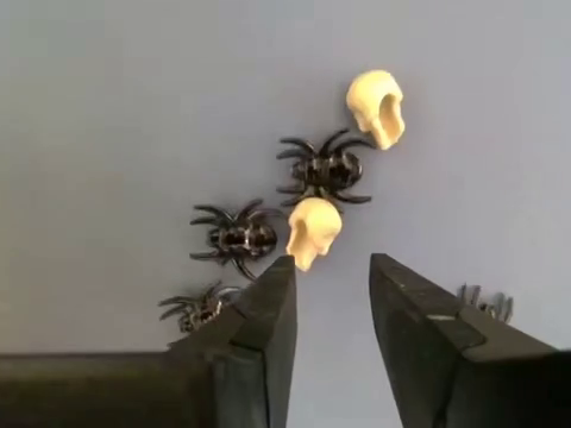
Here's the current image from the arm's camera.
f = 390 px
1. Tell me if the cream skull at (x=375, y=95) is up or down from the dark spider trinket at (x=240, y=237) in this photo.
Up.
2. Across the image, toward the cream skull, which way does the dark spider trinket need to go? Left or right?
Right.
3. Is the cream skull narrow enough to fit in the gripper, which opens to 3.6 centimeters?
Yes.
